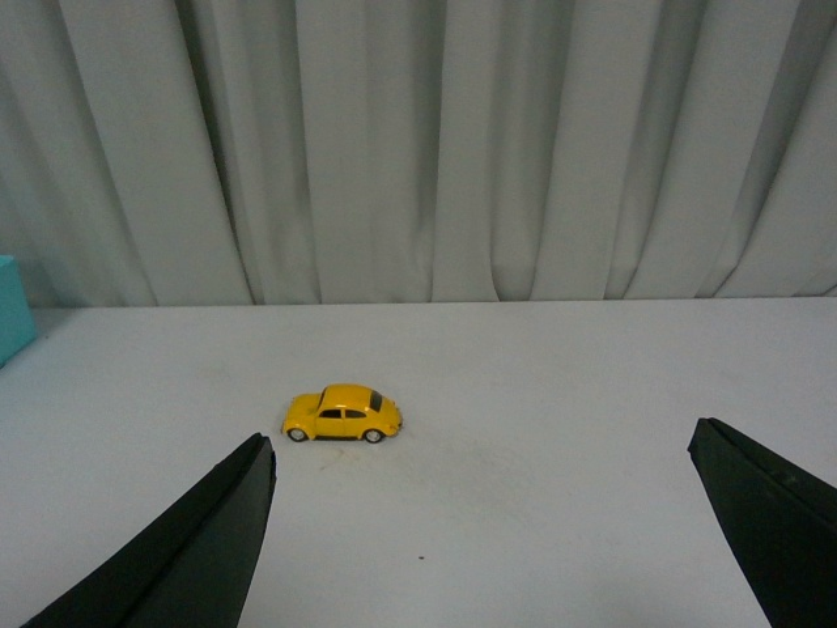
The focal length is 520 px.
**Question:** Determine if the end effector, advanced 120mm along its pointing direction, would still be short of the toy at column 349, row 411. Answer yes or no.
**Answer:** Yes.

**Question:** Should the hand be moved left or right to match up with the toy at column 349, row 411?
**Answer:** Left.

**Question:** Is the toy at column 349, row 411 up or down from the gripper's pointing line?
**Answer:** Down.

